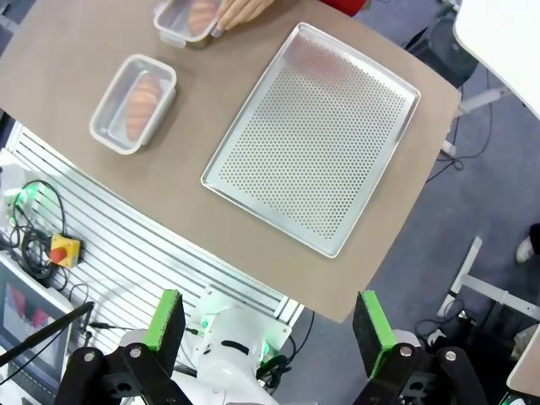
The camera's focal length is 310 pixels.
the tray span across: 31.2 cm
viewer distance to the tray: 58.7 cm
